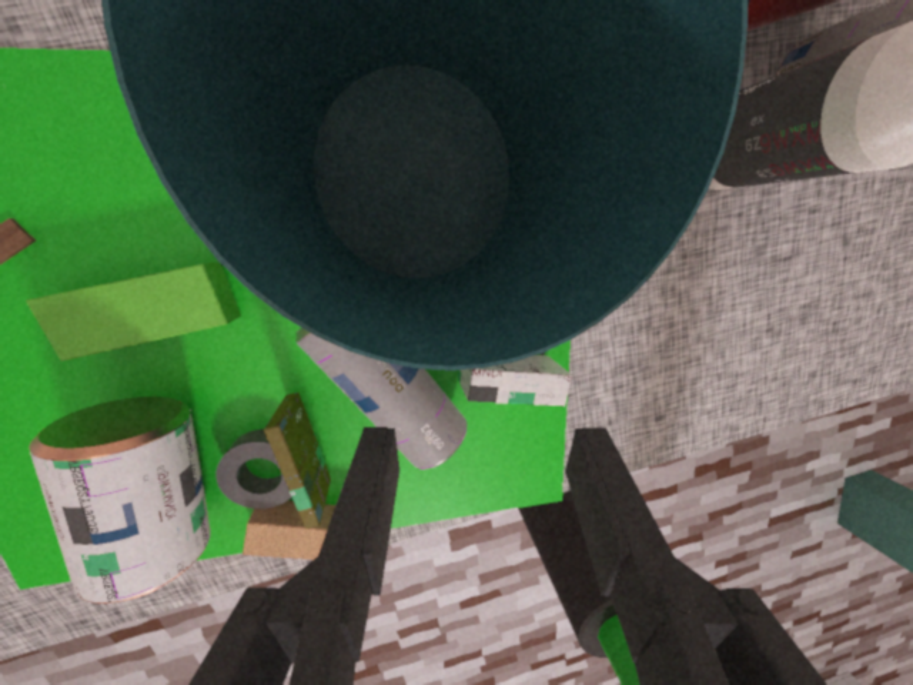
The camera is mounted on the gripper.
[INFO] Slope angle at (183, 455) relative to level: 83 deg
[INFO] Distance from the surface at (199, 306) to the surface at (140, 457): 0.094 m
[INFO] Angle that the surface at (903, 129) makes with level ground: 57 deg
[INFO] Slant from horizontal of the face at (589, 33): 90 deg
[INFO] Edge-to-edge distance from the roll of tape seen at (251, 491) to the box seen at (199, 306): 0.088 m
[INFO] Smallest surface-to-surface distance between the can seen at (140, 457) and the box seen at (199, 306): 0.034 m
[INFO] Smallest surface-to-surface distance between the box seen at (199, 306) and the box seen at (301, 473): 0.066 m
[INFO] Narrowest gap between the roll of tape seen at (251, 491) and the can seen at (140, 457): 0.009 m
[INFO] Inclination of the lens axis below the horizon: 70 deg
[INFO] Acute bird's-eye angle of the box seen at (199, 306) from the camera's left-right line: 11 deg
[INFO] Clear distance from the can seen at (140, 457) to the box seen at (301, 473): 0.053 m
